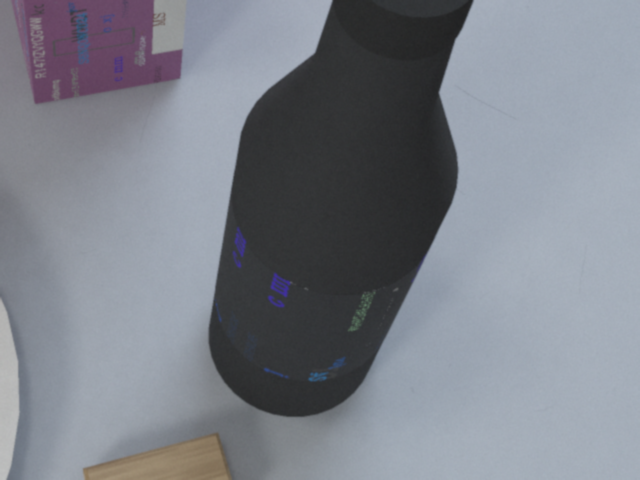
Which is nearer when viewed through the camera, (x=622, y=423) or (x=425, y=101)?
(x=425, y=101)

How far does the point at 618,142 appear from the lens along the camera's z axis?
556 millimetres

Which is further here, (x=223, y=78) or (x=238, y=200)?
(x=223, y=78)

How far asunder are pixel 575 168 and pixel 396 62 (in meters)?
0.26

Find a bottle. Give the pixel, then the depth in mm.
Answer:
[335,205], 354 mm

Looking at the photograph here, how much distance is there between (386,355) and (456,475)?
0.05 m

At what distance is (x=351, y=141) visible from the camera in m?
0.34

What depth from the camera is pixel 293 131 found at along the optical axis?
350 mm

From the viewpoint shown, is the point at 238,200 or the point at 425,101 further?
the point at 238,200

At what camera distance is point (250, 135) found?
1.217ft

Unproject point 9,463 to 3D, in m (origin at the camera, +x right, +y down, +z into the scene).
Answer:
(-0.101, 0.072, 0.458)

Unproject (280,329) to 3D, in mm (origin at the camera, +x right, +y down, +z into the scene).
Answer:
(-12, 27, 421)

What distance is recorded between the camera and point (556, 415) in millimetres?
506

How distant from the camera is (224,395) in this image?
493 millimetres

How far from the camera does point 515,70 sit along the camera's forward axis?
564 millimetres

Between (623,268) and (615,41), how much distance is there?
3.97 inches

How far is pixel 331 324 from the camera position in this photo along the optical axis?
1.345ft

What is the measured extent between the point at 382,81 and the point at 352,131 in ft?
0.08
